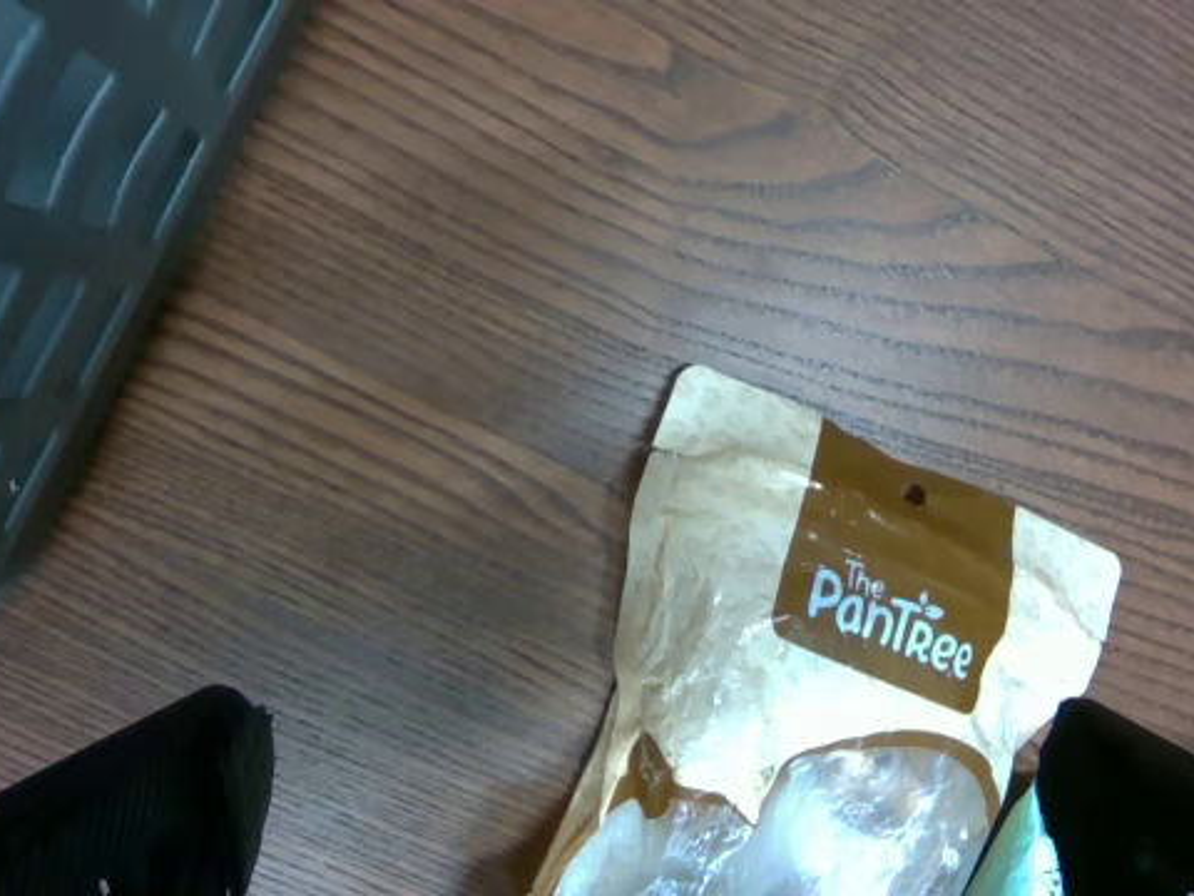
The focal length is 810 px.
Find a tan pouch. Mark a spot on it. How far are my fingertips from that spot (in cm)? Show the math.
Where the fingertips would meet: pixel (635, 736), depth ≈ 9.5 cm
Tan pouch: pixel (866, 613), depth ≈ 21.6 cm
Ahead = object depth - fingertip depth = 21.6 - 9.5 = 12.1 cm
Right of the fingertips ≈ 6.1 cm
Down from the fingertips ≈ 1.0 cm
Straight-line distance = √(ahead² + right² + down²) = √(12.1² + 6.1² + 1.0²) = 13.6 cm
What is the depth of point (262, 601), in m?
0.230
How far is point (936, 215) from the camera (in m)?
0.239
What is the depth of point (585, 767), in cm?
24.2
